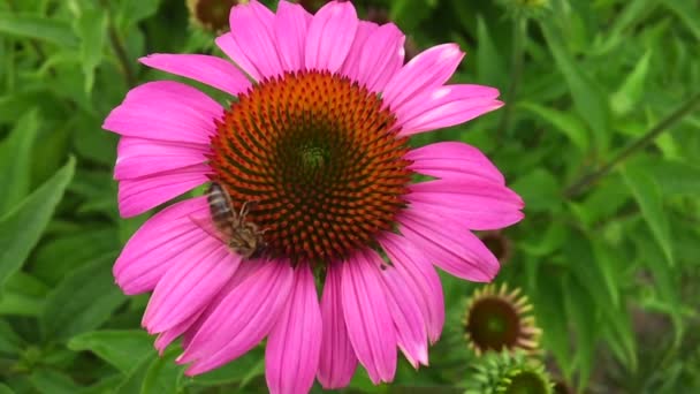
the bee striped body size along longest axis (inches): 0.5
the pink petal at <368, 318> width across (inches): 0.3
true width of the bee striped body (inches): 0.2
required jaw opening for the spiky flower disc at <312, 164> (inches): 1.4
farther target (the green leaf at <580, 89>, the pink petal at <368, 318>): green leaf
